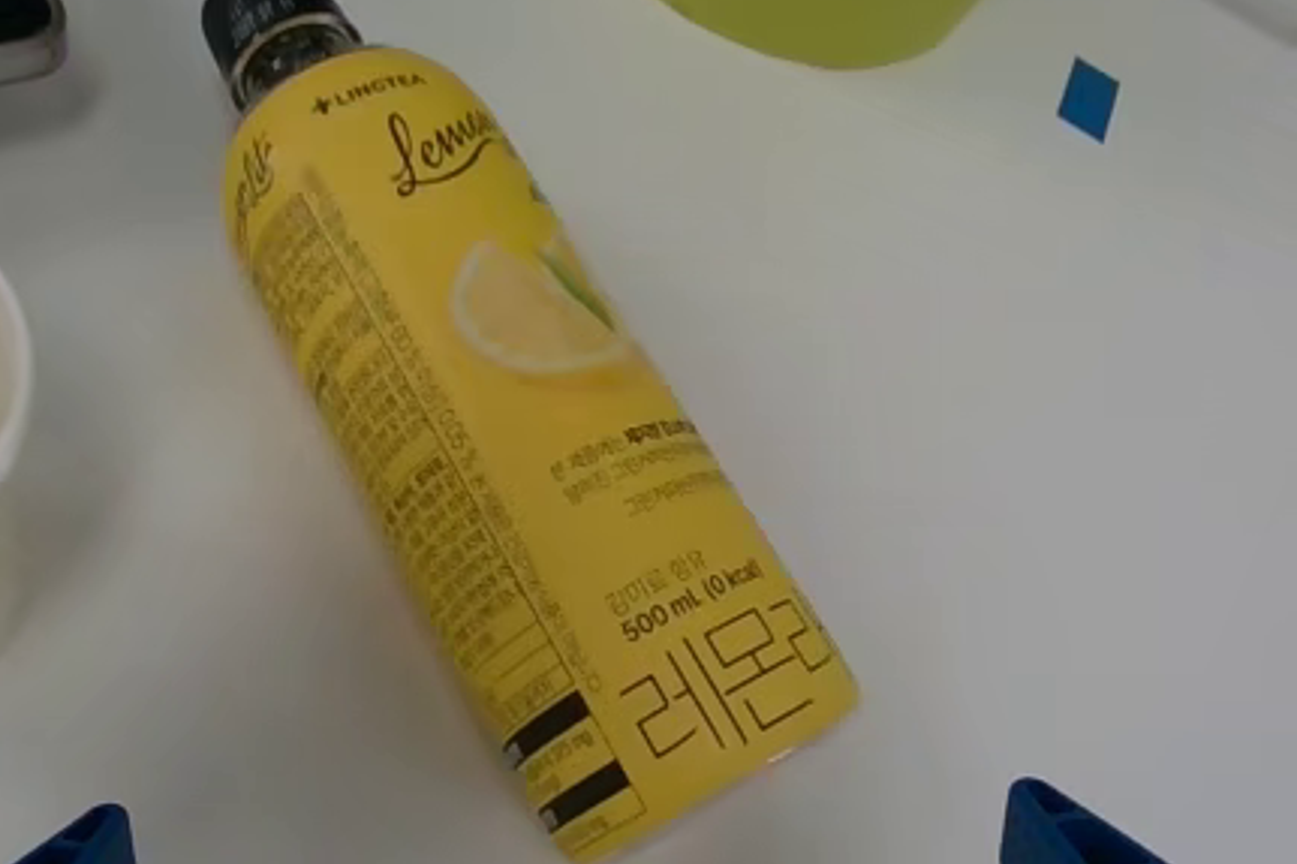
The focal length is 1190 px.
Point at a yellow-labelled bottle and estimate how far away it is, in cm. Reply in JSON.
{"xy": [573, 546], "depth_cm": 20.2}
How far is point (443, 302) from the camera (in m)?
0.216
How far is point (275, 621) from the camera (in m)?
0.243
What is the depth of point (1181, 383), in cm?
36.0
